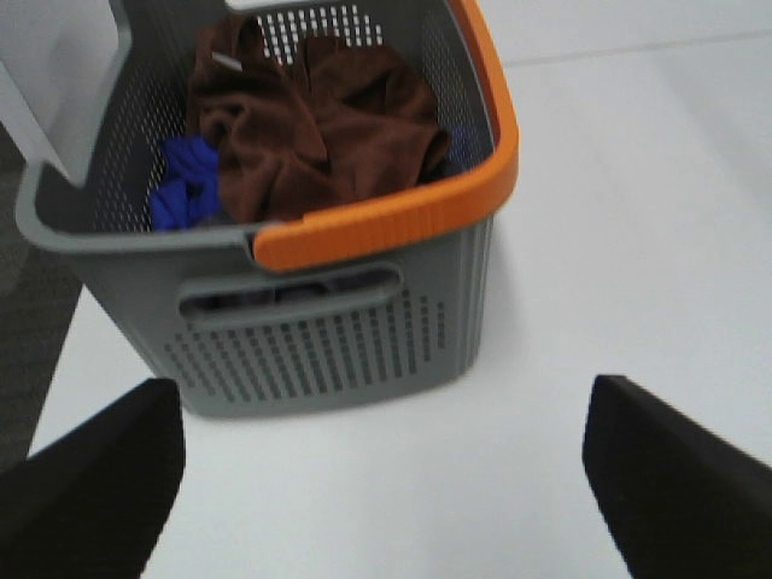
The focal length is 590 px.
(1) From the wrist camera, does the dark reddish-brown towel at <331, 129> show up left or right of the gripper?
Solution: left
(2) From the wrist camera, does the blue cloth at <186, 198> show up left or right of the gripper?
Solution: left
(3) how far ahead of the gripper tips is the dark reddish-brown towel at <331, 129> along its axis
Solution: 38.5 centimetres
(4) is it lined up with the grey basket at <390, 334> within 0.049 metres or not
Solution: no
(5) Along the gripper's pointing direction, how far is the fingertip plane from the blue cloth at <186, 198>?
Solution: 36.2 centimetres
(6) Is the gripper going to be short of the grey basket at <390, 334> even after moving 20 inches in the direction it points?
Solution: no
